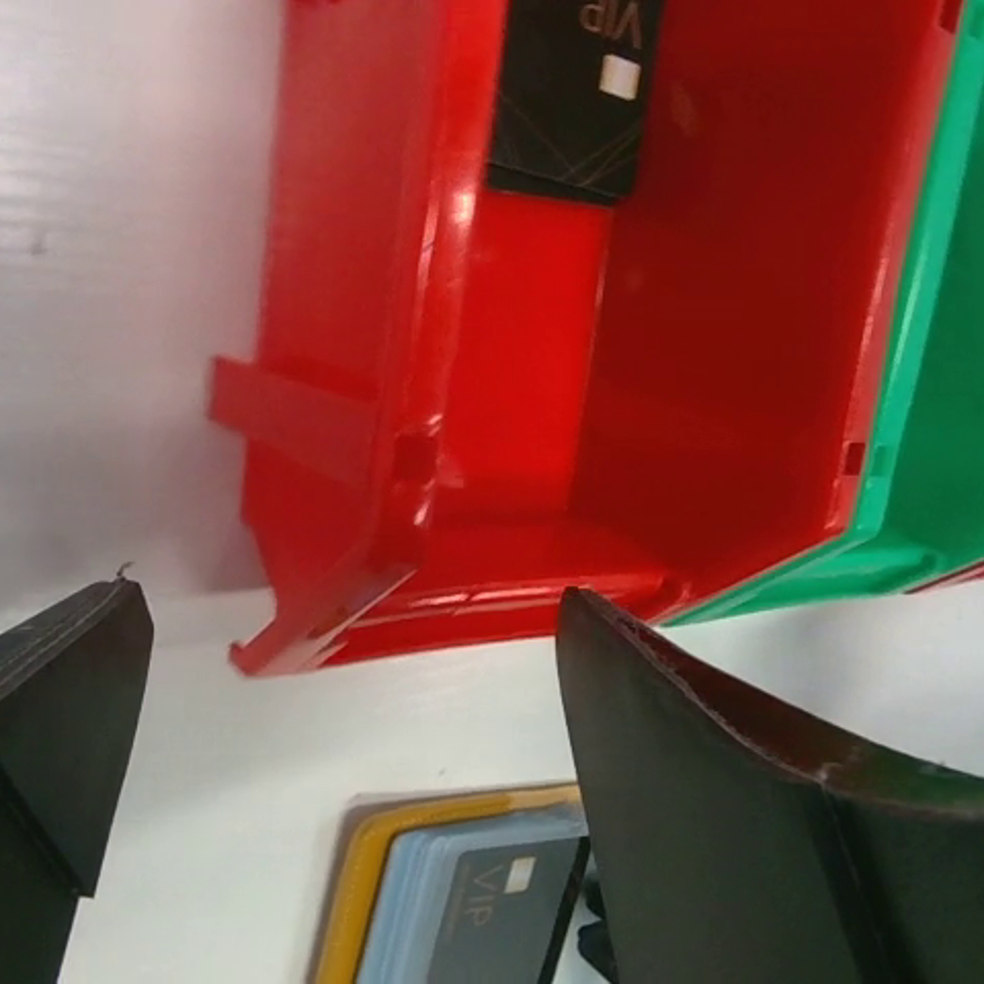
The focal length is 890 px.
forward gap from fingertips along the gripper's pointing direction to the black card near <579, 42> (centimetres) = 13.2
the black card near <579, 42> lateral side relative to the gripper = right
